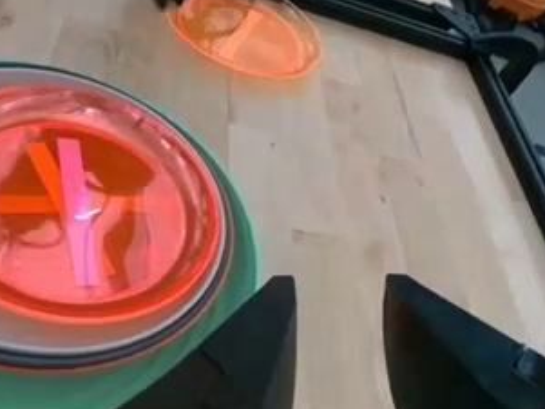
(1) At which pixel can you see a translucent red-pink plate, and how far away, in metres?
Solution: column 69, row 212, 0.309 metres
